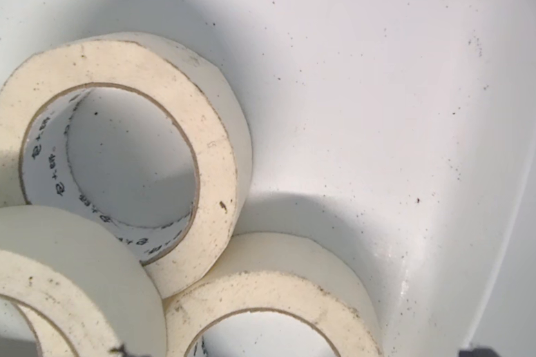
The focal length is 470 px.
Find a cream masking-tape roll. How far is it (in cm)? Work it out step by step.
Pixel: (140, 63)
Edges: (5, 83), (240, 207)
Size in pixels = √((240 - 5)² + (207 - 83)²) = 266 px
Real size ≈ 11.1 cm
Distance from the camera = focal length · real size / size in pixels = 470 · 11.1 / 266 = 19.6 cm
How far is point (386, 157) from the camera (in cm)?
22.9
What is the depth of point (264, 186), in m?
0.235
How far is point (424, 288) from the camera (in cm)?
24.2
